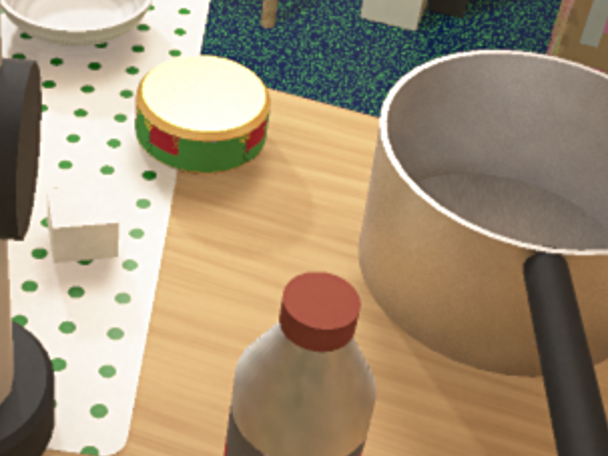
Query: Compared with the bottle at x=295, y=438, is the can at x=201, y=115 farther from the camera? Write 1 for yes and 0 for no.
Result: 1
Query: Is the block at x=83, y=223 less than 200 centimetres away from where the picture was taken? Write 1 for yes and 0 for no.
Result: 1
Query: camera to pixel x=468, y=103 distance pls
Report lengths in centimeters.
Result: 75.3
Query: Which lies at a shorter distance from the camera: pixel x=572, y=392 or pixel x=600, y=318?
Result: pixel x=572, y=392
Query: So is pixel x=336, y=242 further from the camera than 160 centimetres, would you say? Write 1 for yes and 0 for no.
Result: 0
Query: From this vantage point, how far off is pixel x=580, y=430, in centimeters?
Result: 50.4
